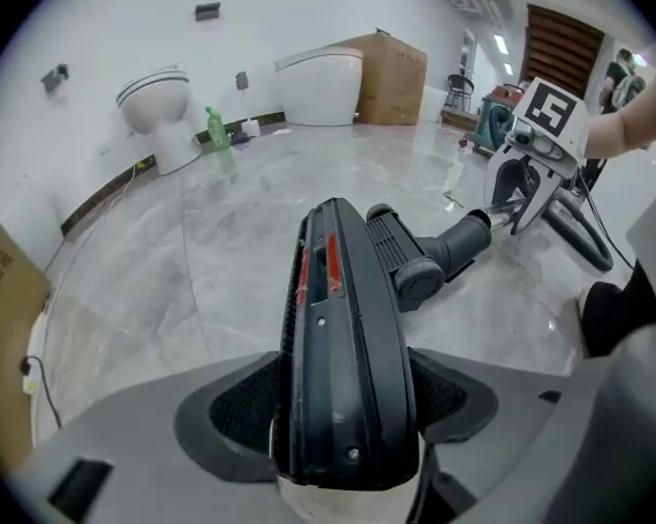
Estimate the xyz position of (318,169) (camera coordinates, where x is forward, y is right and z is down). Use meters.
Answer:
(0.423, -0.026, -0.239)

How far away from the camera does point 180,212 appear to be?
0.337 meters

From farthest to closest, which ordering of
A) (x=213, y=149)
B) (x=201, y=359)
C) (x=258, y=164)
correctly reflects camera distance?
1. (x=213, y=149)
2. (x=258, y=164)
3. (x=201, y=359)

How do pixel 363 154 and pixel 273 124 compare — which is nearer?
pixel 363 154

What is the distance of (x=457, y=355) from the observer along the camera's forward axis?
0.131 meters

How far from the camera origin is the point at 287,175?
40.6 centimetres

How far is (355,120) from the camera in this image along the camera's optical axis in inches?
43.68

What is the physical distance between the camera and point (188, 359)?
0.139 meters

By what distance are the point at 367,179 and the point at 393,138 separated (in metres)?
0.573

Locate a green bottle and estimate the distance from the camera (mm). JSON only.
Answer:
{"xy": [216, 126], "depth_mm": 669}

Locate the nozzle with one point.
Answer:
(346, 349)

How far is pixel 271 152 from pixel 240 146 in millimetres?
314

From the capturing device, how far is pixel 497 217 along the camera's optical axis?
0.563 ft

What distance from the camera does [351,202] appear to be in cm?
30.6

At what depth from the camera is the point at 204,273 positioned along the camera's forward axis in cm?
21.3

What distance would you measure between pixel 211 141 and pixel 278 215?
1.490 metres

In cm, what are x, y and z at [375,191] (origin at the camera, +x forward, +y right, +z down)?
(33.4, 9.5, -14.4)

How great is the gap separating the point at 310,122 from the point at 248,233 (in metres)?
1.162

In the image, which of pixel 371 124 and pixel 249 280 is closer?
pixel 249 280
